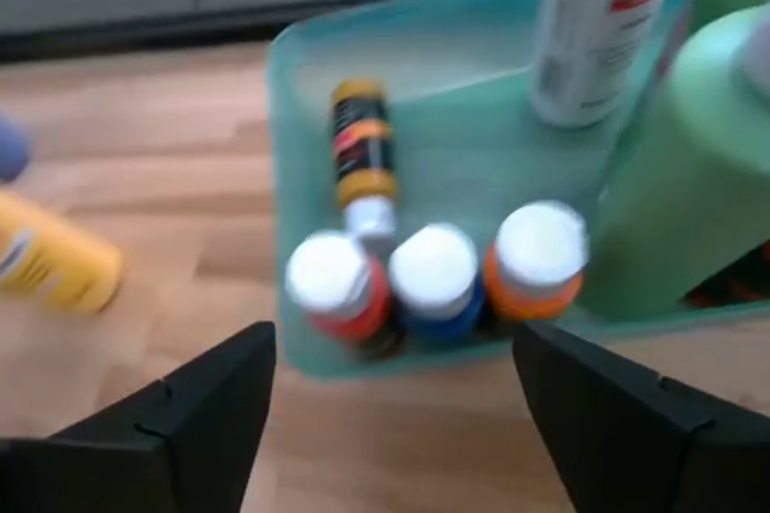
Operator: Nudging the white bottle at (593, 30) sideways with fingers on its left side in the camera's view: away from the gripper or toward the gripper?
Robot: away from the gripper
Operator: Were the two exactly the same model, which would appear tinier in this gripper's view, the white cap at (434, 258) or the small yellow-and-orange bottle at (361, 130)?
Robot: the small yellow-and-orange bottle
Operator: Counting sideways only, which of the white cap at (434, 258) or the white bottle at (593, 30) sits farther from the left side of the frame?
Robot: the white bottle
Operator: Assuming identical actual sizes, which would cover fewer pixels: the small yellow-and-orange bottle at (361, 130) or the white cap at (434, 258)?
Robot: the small yellow-and-orange bottle
